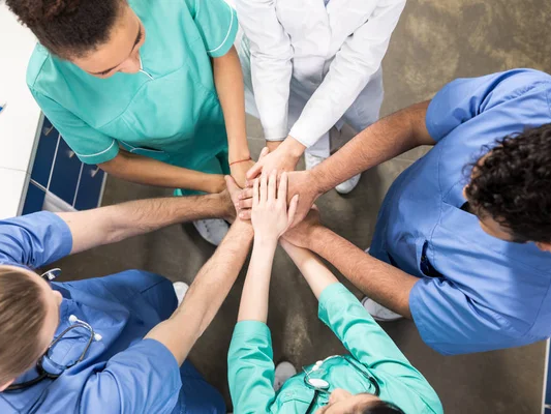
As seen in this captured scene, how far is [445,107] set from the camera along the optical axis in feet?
4.22

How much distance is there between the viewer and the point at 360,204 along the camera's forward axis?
2396mm

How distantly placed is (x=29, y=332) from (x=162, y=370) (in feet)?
1.14

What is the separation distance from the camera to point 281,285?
2297mm

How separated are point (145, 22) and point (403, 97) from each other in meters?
1.69

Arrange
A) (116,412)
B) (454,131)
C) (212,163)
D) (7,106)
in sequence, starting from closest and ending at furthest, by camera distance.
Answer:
(116,412), (454,131), (7,106), (212,163)

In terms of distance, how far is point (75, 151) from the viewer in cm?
144

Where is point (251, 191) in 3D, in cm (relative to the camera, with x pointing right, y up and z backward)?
(-9, 6, -160)

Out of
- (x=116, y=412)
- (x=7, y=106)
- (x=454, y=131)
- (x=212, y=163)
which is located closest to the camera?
(x=116, y=412)

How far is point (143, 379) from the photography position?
1090 mm

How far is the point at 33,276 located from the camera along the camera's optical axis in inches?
40.1

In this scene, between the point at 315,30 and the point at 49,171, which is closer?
the point at 315,30

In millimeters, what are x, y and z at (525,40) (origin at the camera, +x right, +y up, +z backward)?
(1498, 993, -2572)

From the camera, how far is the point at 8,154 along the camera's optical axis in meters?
1.60

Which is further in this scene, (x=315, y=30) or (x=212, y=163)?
(x=212, y=163)

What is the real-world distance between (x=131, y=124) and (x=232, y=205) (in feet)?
1.71

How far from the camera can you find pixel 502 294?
3.72 ft

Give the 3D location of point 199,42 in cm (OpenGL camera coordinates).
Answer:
(-24, 51, -135)

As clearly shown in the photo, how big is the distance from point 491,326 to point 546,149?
50 centimetres

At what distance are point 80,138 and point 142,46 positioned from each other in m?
0.37

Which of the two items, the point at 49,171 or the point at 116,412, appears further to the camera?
the point at 49,171

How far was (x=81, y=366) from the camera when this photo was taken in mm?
1132

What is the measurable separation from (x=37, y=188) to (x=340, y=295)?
124 centimetres
